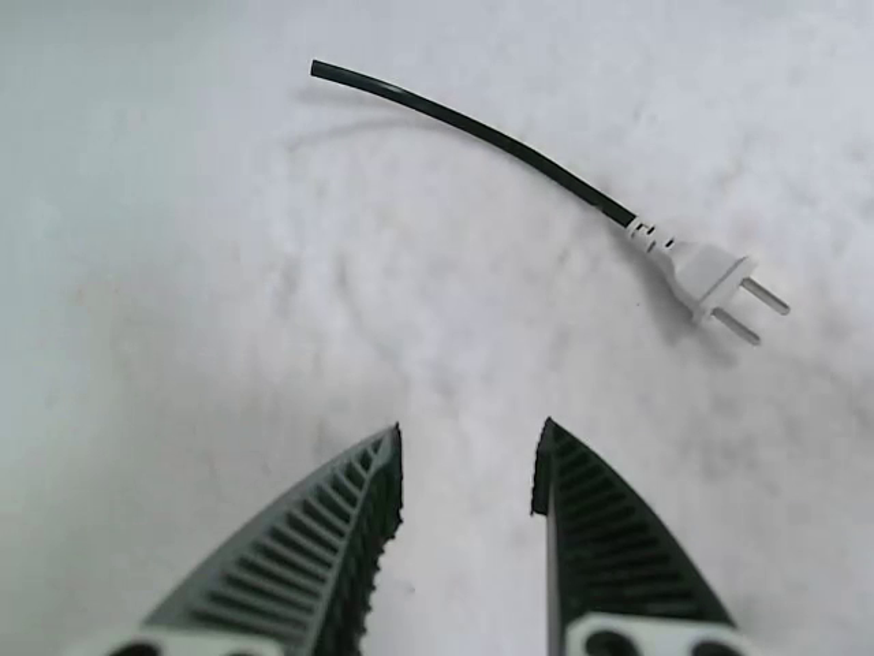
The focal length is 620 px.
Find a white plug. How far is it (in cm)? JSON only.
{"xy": [705, 274], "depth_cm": 18.6}
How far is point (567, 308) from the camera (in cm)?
19.9
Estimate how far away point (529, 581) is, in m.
0.176
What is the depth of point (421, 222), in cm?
21.6
